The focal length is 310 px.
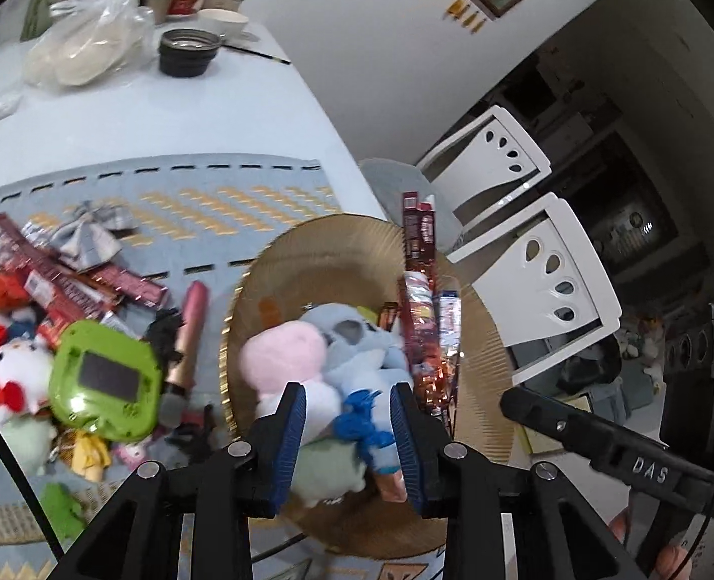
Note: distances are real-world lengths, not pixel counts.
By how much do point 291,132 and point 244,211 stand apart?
7.10 inches

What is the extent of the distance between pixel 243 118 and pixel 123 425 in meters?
0.383

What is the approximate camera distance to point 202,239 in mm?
243

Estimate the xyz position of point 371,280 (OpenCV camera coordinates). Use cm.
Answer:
(1.4, -0.9, 29.2)

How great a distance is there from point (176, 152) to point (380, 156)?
1318 mm

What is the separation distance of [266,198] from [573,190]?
5.152 m

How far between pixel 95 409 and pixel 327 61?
109.4 cm

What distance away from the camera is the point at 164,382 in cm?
15.7

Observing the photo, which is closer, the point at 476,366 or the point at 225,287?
the point at 225,287

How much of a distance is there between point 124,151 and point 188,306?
20.4 cm

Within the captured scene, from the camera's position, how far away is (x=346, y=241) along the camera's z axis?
257 mm

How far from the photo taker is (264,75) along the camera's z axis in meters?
0.439

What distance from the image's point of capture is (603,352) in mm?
1288

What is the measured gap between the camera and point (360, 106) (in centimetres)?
108.4

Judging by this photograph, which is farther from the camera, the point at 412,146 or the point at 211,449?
the point at 412,146

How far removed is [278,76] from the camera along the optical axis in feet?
1.509

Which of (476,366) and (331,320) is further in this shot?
(476,366)

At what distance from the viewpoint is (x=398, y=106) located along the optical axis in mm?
1148

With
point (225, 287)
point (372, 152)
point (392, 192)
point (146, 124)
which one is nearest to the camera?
point (225, 287)

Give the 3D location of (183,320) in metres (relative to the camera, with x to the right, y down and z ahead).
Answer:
(-0.108, 0.018, 0.171)

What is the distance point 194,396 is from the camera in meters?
0.183

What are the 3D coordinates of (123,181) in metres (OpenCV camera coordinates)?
(-0.219, -0.108, 0.218)

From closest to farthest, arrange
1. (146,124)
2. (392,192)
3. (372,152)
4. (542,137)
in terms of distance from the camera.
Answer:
(146,124) < (392,192) < (372,152) < (542,137)
